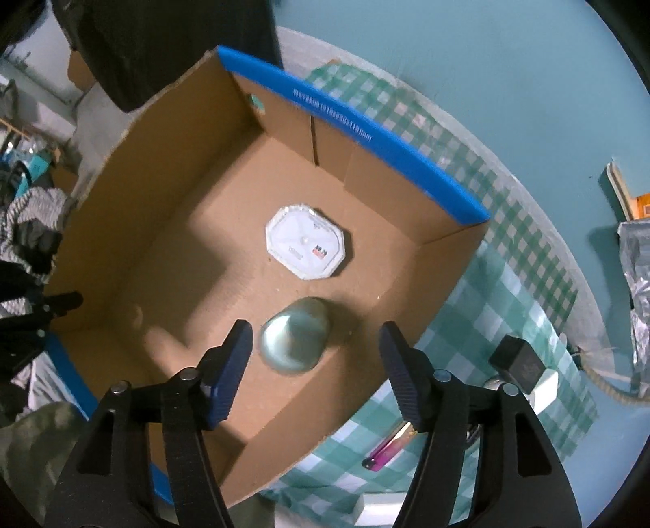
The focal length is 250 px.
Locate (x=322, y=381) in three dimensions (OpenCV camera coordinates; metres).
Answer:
(0.006, 0.097, 0.188)

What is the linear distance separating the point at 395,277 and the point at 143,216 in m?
0.246

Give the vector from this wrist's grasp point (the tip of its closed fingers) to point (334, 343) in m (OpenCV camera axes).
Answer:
(0.017, 0.037, 0.091)

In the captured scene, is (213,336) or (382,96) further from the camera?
(382,96)

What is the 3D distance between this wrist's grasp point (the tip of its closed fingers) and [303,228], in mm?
102

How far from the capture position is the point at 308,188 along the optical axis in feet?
0.758

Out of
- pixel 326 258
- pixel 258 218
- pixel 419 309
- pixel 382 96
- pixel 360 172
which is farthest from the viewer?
pixel 382 96

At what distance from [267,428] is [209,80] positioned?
0.315 m

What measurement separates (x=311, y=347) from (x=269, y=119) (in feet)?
0.640

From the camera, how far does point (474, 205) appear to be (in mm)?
113

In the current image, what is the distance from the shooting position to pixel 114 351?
205 millimetres

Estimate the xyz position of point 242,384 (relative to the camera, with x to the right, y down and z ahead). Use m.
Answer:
(-0.071, 0.119, 0.220)

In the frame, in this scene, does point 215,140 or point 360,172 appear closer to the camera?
point 360,172

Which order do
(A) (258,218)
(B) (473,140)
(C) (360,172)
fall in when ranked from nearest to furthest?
(C) (360,172) < (A) (258,218) < (B) (473,140)

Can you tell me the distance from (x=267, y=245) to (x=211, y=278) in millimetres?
69

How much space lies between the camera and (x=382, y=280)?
0.730 feet

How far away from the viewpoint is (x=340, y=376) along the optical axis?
0.163 metres

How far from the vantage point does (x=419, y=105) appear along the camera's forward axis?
22.51 inches

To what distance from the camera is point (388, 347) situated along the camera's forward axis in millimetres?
100

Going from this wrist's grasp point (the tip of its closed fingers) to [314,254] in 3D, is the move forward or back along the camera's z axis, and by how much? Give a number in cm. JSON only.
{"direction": "forward", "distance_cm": 7.6}

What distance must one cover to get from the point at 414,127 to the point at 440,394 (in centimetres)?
69.9

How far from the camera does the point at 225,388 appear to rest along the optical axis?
7.7 cm

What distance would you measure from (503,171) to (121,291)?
2.815 ft

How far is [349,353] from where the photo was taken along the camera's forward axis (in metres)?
0.187

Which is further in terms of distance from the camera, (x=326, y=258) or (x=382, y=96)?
(x=382, y=96)

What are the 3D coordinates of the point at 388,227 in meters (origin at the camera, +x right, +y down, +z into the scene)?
(0.069, -0.033, 0.226)

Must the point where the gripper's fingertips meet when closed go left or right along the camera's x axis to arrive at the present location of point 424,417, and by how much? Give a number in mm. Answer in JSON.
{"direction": "right", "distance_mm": 32}
